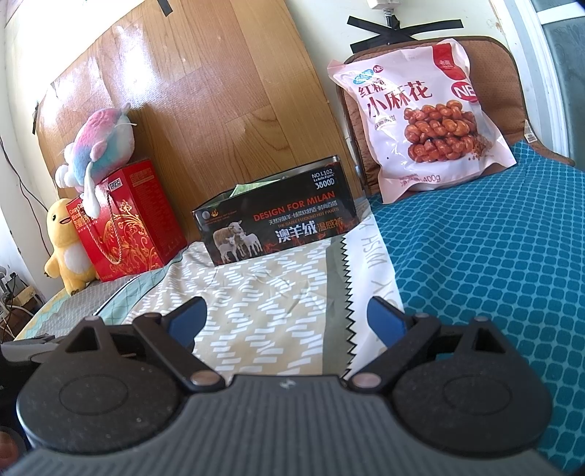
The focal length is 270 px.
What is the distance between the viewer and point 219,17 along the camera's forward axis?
1.176ft

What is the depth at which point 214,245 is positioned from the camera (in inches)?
13.99

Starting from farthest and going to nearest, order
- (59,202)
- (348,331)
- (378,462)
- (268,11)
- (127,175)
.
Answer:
(59,202) → (127,175) → (268,11) → (348,331) → (378,462)

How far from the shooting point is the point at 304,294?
0.756 ft

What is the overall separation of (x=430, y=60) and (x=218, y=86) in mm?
353

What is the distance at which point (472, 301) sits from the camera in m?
0.144

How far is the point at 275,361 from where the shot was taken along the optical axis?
6.67 inches

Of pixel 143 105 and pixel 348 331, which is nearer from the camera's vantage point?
pixel 348 331

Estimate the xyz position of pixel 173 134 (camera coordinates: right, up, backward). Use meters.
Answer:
(-0.214, 0.193, -0.468)

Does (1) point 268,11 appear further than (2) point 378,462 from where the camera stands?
Yes

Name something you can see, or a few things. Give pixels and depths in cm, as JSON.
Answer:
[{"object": "teal patterned cover", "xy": [493, 275], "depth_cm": 15.2}, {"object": "brown cushion", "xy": [490, 73], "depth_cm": 31.3}]

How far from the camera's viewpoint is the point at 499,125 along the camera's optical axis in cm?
34.0

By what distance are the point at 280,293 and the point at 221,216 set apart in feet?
0.469

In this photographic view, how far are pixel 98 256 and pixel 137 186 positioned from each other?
195mm

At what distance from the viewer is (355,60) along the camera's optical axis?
36.5cm

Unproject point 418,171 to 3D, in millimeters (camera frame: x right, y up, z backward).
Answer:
(173, 82, -317)

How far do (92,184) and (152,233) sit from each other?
0.145 metres

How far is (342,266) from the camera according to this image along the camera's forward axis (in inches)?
9.78
